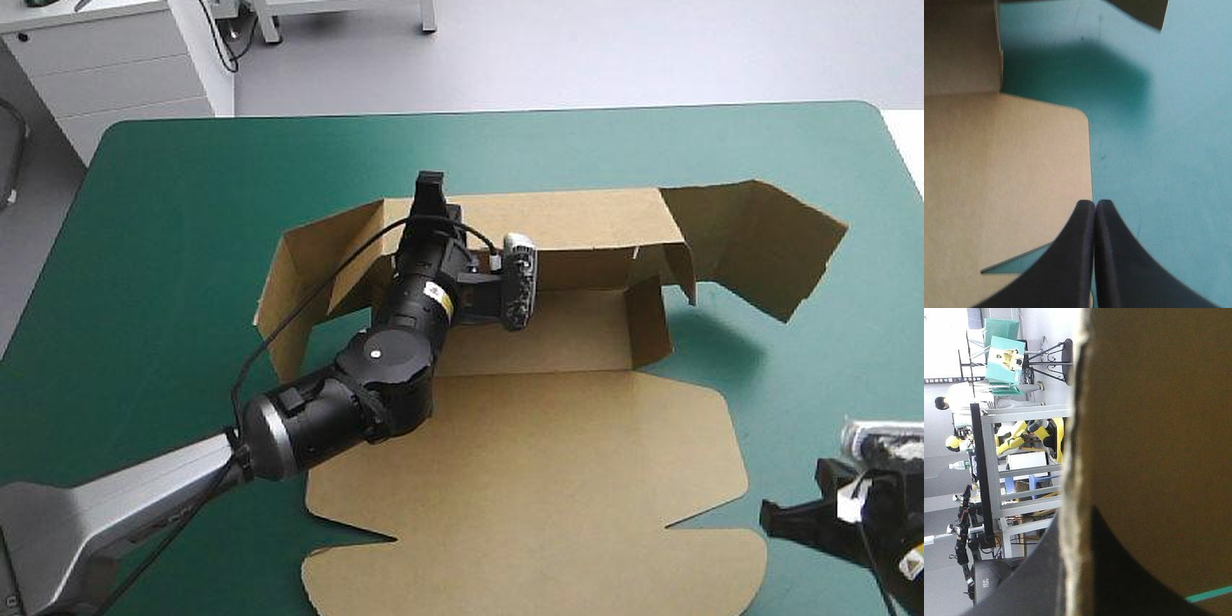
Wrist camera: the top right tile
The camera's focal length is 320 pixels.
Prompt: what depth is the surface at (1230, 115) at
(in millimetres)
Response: 314 mm

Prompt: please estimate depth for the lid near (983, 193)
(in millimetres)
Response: 293 mm

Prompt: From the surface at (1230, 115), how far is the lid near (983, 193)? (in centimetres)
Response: 25.1 cm

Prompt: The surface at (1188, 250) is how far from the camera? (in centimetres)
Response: 26.7 cm

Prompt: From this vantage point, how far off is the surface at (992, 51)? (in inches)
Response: 13.7 in

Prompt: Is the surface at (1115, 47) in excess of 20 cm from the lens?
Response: yes

